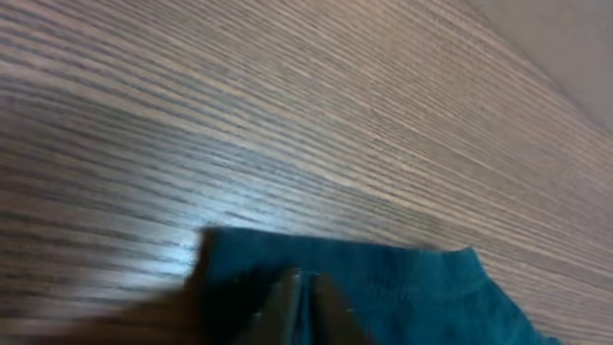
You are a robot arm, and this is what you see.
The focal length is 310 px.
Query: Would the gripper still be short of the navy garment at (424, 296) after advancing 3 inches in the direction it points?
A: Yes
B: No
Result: B: No
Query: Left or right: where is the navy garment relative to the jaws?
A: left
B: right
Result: B: right
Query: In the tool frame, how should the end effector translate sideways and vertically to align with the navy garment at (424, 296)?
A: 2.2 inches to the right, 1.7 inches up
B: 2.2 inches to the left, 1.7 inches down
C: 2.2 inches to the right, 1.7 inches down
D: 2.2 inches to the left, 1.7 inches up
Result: C: 2.2 inches to the right, 1.7 inches down
